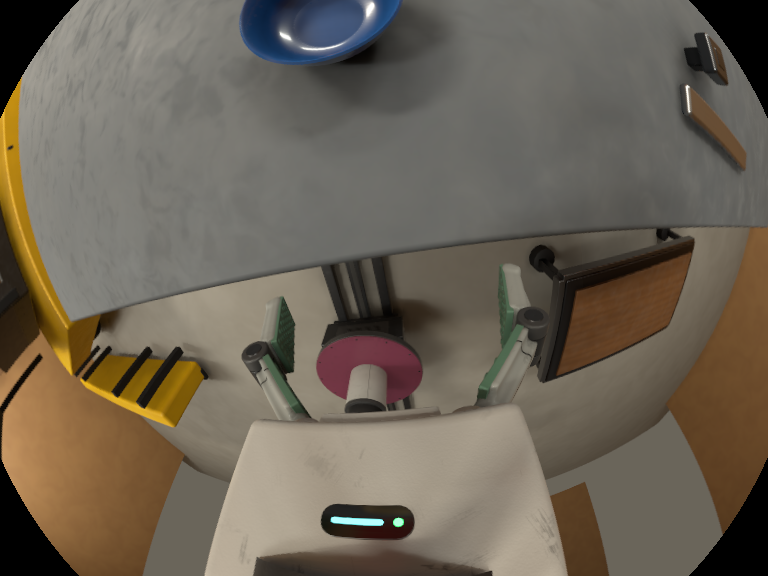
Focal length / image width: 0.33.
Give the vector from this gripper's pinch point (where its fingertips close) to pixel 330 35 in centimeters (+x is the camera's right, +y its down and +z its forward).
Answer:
(-3.3, -14.0, -7.4)

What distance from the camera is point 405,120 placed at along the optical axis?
0.12 metres

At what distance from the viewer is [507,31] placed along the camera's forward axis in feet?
0.26

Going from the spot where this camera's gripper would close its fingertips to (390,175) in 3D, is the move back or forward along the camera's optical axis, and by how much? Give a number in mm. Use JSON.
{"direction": "back", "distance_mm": 25}

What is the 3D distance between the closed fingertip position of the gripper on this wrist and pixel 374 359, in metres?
0.90

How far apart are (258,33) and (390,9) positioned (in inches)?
2.67

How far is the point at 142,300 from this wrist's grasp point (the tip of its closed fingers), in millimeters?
273

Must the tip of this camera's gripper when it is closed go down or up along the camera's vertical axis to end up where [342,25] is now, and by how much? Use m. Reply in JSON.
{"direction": "up", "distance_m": 0.146}

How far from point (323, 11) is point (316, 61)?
53 mm

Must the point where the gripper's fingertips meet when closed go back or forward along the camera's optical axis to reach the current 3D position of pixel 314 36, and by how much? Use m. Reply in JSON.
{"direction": "back", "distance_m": 0.074}

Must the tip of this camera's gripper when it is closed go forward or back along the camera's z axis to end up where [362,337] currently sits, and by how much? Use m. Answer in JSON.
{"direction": "forward", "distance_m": 0.787}

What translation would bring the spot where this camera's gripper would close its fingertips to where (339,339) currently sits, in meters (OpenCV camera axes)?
(-0.178, 0.196, 0.806)

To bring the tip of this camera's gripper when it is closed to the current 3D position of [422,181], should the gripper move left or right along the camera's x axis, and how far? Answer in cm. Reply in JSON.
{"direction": "right", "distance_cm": 1.8}

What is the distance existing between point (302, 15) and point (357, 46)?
59mm

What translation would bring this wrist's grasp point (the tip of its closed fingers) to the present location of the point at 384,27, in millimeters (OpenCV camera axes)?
(-4, -117, -91)

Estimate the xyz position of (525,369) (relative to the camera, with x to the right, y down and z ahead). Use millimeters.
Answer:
(55, 32, 84)

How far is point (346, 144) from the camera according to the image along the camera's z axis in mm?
125

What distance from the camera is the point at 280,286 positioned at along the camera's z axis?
3.761 feet

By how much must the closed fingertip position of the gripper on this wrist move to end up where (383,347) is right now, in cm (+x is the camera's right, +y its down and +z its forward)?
(-0.6, 22.7, 81.0)

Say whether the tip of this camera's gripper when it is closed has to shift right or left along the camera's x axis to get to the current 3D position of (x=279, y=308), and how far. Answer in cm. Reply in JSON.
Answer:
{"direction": "left", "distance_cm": 6.8}
